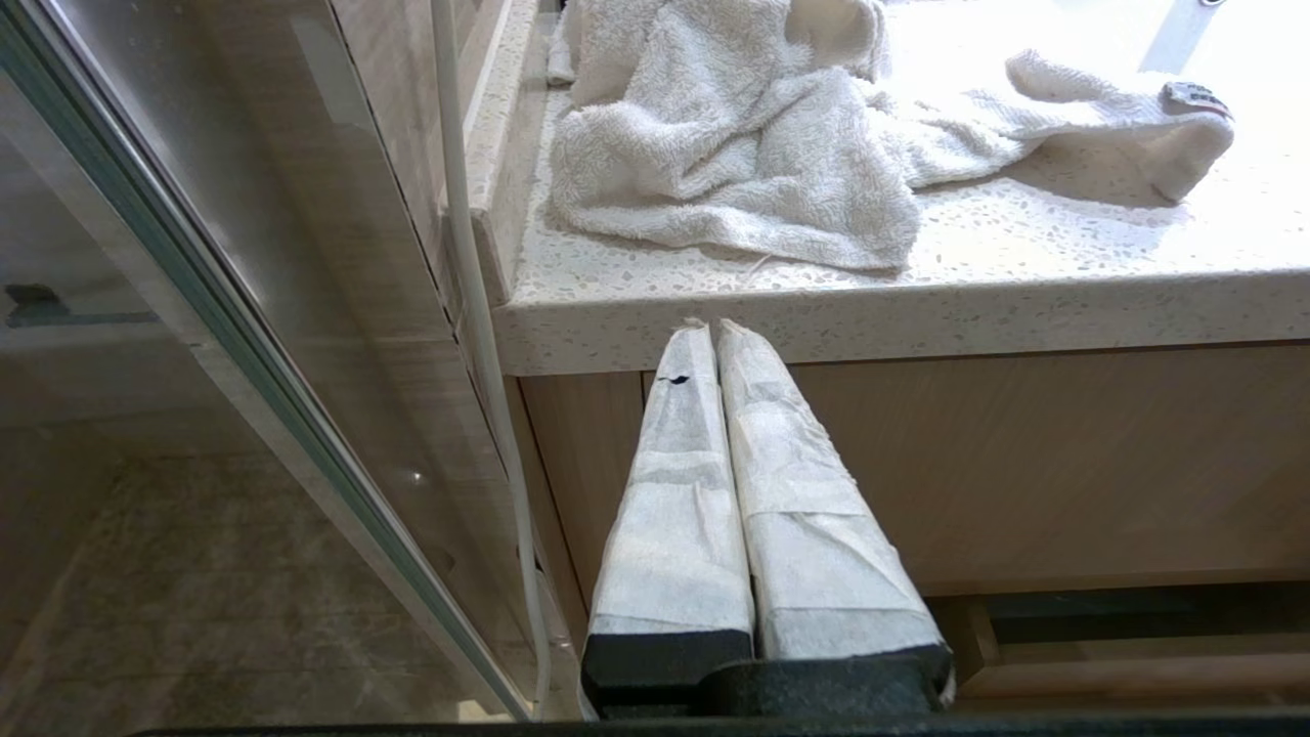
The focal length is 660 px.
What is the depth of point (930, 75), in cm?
31.6
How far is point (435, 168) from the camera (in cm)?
21.2
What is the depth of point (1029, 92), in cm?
28.8
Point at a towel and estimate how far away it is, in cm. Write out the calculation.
Pixel: (743, 141)
Opposite edges: (556, 135), (1231, 135)
Apparent size = 1231 − 556 = 675 px
Actual size ≈ 25.8 cm
Depth = focal length × actual size / apparent size = 660 × 25.8 / 675 = 25.2 cm
